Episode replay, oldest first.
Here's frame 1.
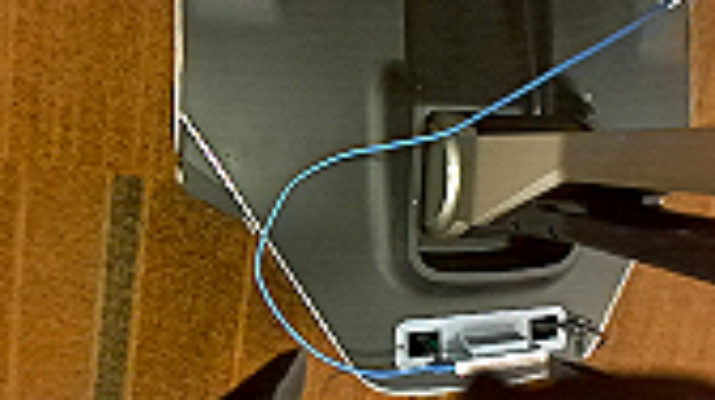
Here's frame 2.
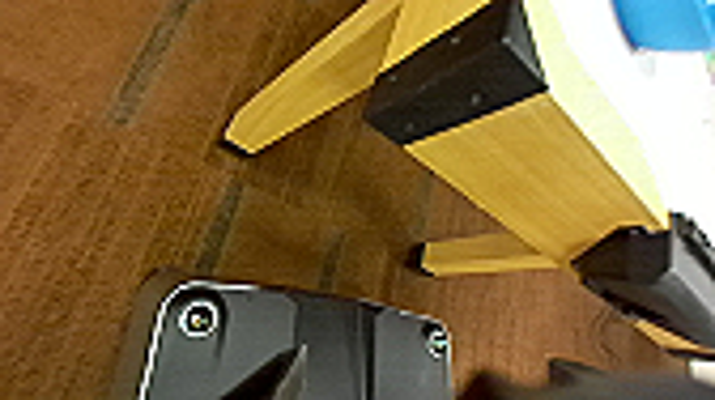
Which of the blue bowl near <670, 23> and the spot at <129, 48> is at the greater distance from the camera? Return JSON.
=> {"value": "spot at <129, 48>"}
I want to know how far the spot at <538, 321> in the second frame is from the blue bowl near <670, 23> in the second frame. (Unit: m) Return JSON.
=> {"value_m": 1.476}
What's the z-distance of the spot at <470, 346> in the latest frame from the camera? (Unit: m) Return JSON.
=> {"value_m": 1.360}
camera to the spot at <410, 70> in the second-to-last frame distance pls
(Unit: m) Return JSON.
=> {"value_m": 0.414}
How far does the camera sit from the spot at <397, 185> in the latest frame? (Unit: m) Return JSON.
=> {"value_m": 1.295}
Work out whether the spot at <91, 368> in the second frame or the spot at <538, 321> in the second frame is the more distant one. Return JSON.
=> {"value": "spot at <538, 321> in the second frame"}
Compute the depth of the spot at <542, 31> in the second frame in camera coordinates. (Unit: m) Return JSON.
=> {"value_m": 0.271}
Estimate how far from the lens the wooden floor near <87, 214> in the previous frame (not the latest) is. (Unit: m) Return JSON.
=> {"value_m": 0.621}
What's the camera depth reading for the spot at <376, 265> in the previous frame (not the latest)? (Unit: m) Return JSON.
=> {"value_m": 0.415}
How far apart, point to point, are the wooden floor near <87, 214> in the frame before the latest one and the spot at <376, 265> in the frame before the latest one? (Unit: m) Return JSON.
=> {"value_m": 0.503}
